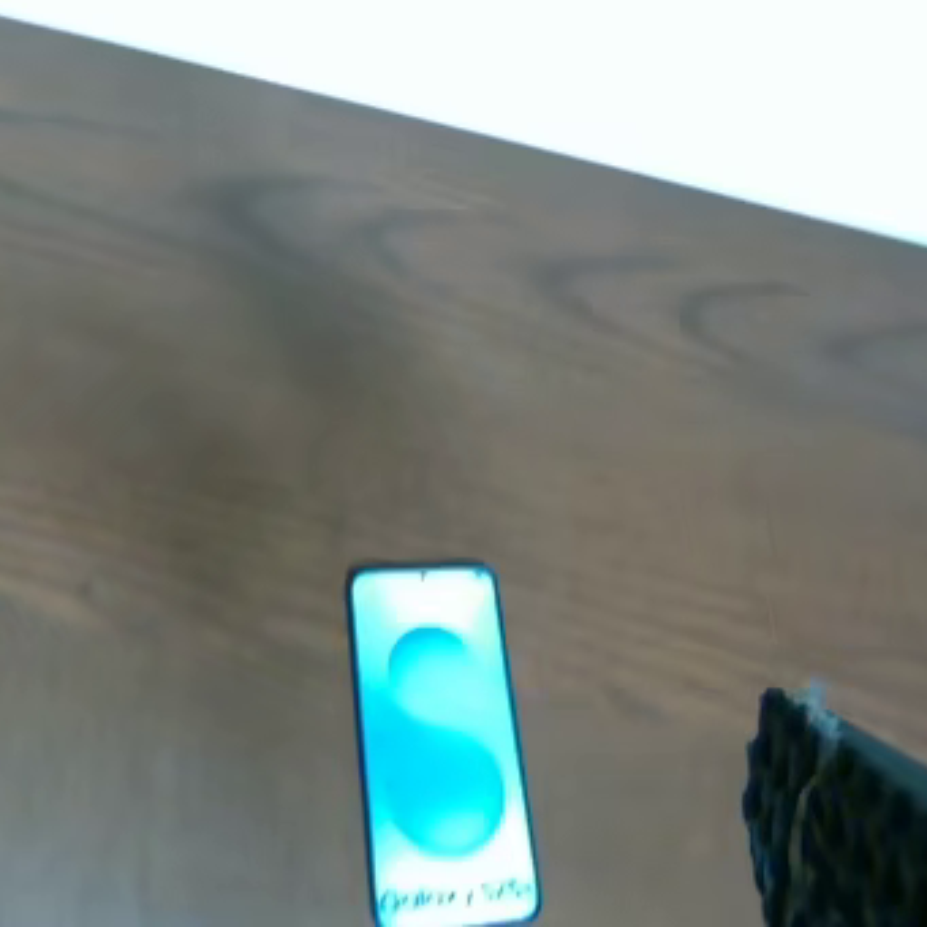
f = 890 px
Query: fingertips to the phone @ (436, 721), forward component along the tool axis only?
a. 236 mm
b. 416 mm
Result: a
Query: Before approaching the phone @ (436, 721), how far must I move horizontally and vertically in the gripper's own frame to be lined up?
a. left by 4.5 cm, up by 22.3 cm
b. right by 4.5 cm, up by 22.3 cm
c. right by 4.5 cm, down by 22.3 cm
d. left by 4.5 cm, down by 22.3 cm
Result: c
